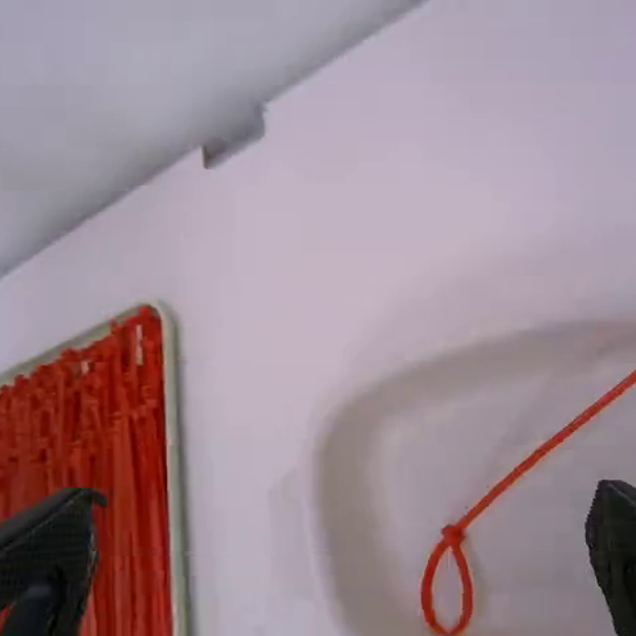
Q1. The bowl at <353, 439> sideways from the fingers: how far?
A1. right 0.4 centimetres

Q2. How far ahead of your fingertips is the bowl at <353, 439>, counting only the way the gripper faces?
A2. about 15.0 centimetres

